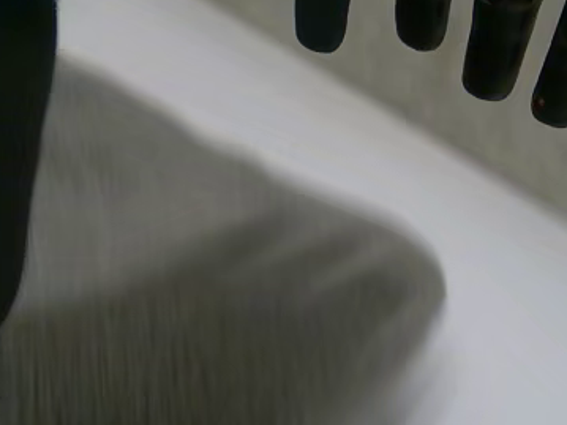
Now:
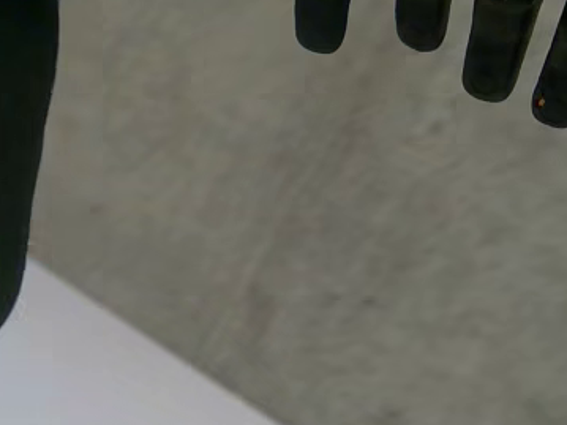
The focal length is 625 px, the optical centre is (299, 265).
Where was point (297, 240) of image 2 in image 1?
out of view
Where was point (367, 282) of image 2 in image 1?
out of view
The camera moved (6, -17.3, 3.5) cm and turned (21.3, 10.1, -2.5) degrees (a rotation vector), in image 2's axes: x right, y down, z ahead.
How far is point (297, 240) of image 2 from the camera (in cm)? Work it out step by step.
Match in image 1: out of view, so can't triangulate
Estimated depth ~ 67.3 cm
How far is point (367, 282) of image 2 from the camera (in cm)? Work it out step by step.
Match in image 1: out of view, so can't triangulate
Estimated depth ~ 65.1 cm
